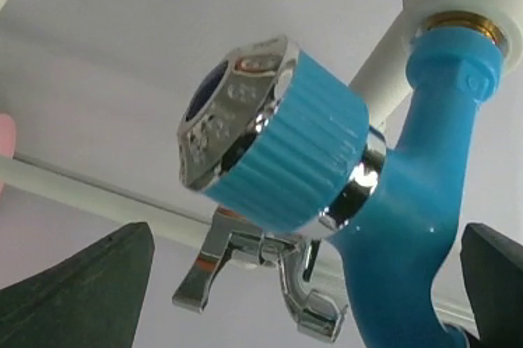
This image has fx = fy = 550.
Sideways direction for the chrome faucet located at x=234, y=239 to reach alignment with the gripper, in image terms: right.
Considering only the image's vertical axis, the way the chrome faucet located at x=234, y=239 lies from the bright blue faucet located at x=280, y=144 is down.
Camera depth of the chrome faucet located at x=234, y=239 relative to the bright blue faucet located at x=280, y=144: farther.
